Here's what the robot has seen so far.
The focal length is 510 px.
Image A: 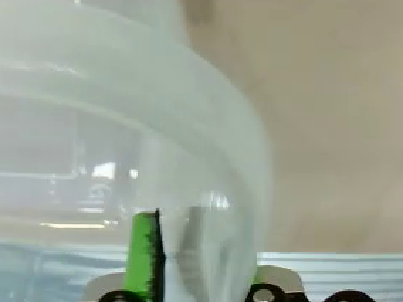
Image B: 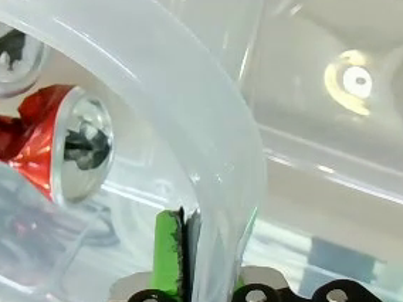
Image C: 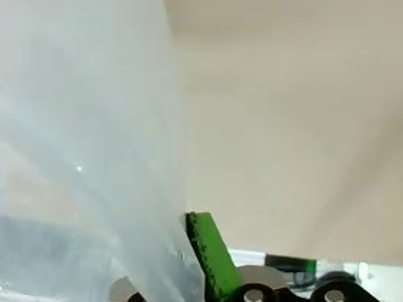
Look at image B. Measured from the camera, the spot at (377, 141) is 12.0 in away.
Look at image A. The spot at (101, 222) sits 9.6 in from the camera.
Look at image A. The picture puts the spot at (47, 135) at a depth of 7.9 in.
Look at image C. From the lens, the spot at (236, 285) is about 4.7 in away.
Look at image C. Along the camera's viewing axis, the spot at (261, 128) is 14.7 in out.
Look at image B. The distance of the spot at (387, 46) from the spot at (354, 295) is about 7.3 in.
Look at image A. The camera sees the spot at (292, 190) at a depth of 9.5 in.
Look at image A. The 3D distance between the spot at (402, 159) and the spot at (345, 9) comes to 3.7 in.
